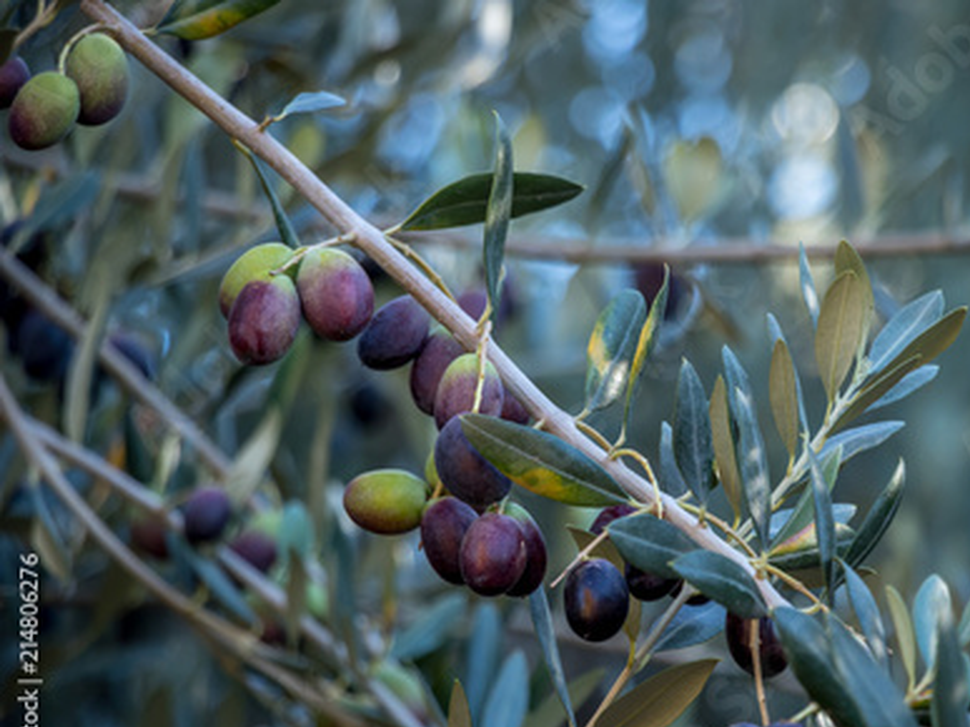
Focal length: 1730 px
The distance from the camera to the olive leaf seen at (479, 199) is 406 millimetres.
A straight line from the narrow green leaf seen at (497, 214) to pixel (307, 322) would be 49 millimetres long.
Seen from the camera, the narrow green leaf seen at (497, 214) lies at a depth of 381 millimetres.
Looking through the camera, pixel (414, 510) is about 390 millimetres away.
A string stretched from the olive leaf seen at (479, 199) to pixel (600, 387) would measure 53 millimetres.
The camera is separated from pixel (600, 387) by 398 millimetres.
